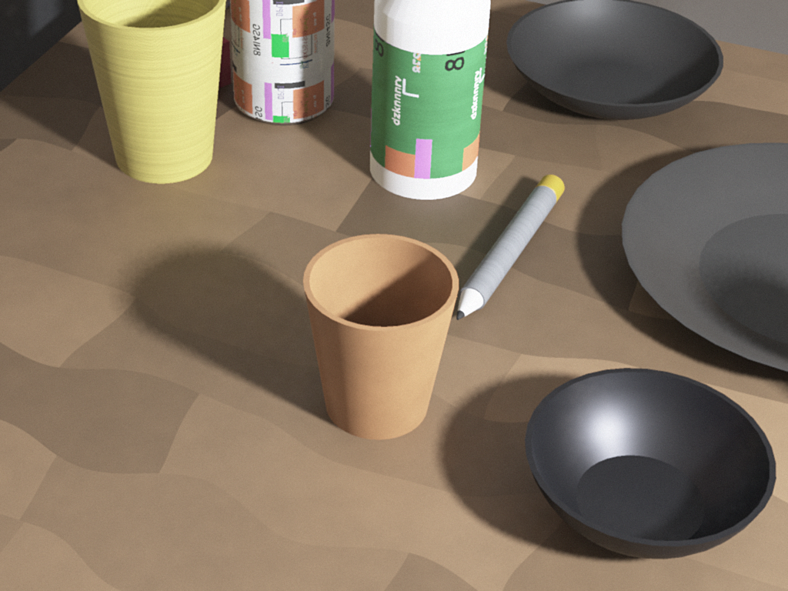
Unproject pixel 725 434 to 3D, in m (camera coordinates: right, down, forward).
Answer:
(0.161, 0.068, 0.730)

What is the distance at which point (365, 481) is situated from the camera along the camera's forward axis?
732 millimetres

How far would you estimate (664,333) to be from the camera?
32.52 inches

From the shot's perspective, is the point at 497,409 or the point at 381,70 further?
the point at 381,70

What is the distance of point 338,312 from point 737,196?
0.29m

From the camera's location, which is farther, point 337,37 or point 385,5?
point 337,37

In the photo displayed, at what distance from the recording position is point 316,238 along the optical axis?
34.75 inches

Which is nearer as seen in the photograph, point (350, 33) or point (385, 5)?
point (385, 5)

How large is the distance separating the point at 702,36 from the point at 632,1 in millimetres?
61

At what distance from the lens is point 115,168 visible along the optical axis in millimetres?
932

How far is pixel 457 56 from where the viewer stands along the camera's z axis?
85.9 centimetres

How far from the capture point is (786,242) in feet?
2.92

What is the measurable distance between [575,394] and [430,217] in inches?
7.98

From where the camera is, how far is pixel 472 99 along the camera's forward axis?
88.7cm

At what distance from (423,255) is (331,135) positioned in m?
0.24

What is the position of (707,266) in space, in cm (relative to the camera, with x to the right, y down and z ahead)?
(18.1, -1.7, 86.8)

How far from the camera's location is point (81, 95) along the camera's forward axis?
997mm
